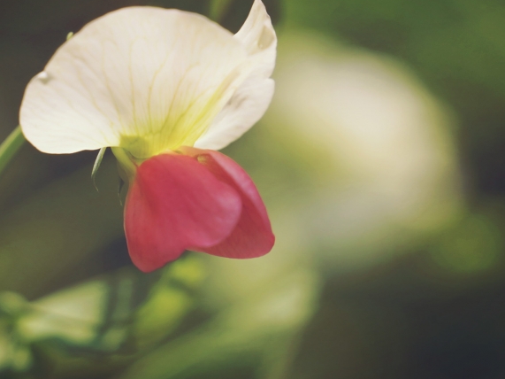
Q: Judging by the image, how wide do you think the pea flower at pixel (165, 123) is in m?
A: 0.031 m, roughly.
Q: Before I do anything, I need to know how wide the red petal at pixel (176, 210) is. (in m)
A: Roughly 0.012 m.
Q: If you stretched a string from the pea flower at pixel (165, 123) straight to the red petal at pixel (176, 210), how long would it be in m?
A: Just about 0.011 m.
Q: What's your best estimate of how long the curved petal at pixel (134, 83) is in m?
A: Approximately 0.025 m.
